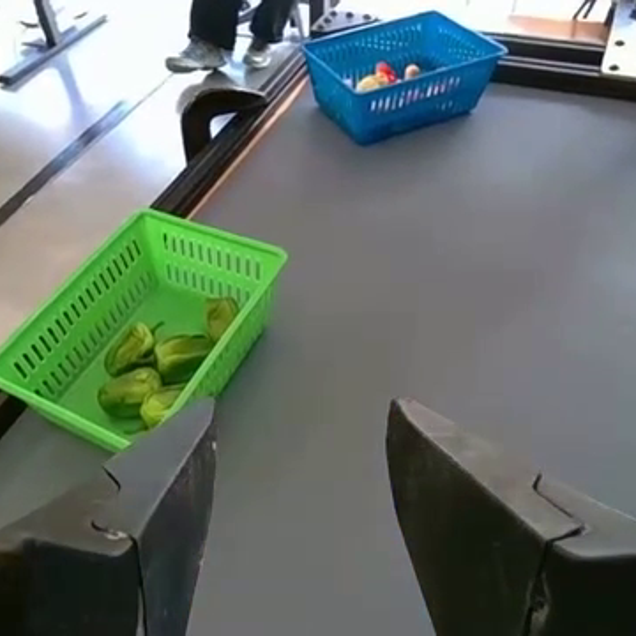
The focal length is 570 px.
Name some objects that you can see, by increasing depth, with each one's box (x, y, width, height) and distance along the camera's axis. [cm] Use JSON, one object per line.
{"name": "green pepper", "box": [97, 367, 66, 52], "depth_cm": 33.5}
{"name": "green pepper", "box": [154, 336, 60, 47], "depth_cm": 34.2}
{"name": "green pepper", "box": [104, 322, 55, 54], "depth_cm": 35.1}
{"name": "green pepper", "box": [205, 297, 33, 46], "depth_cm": 36.6}
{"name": "blue plastic basket", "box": [304, 11, 203, 134], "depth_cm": 54.8}

